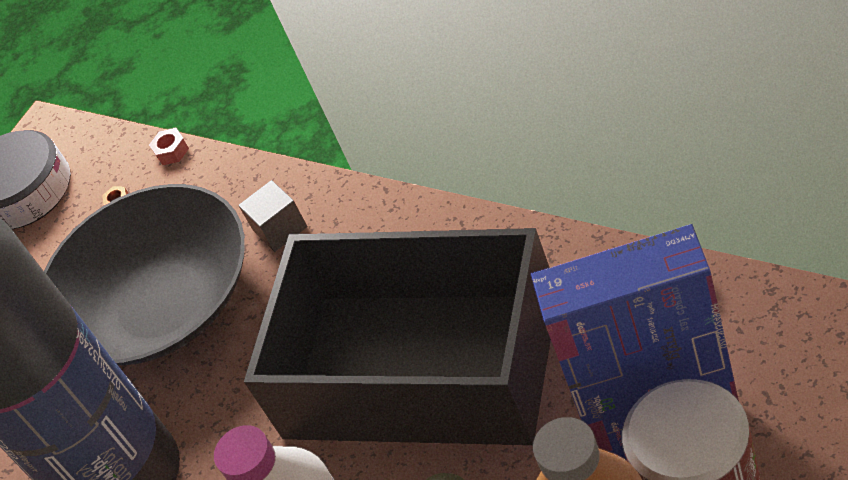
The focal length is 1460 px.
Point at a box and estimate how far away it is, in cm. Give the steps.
Pixel: (633, 326)
Edge pixels: (563, 372), (721, 323)
Span in pixels = sqrt((721 - 563)^2 + (372 - 323)^2) = 165 px
True span: about 8.9 cm
Distance from the camera = focal length * true span / span in pixels = 1460 * 8.9 / 165 = 78.8 cm
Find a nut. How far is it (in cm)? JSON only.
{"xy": [169, 146], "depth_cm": 120.2}
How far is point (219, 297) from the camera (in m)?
1.069
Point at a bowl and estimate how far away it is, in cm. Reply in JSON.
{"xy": [151, 269], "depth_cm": 111.4}
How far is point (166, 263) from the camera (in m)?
1.113
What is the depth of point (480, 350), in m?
0.981
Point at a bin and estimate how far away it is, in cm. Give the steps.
Pixel: (404, 331)
Edge pixels: (397, 232), (397, 441)
Span in pixels = 441 - 232 = 209 px
True span: about 13.8 cm
Distance from the camera = focal length * true span / span in pixels = 1460 * 13.8 / 209 = 96.4 cm
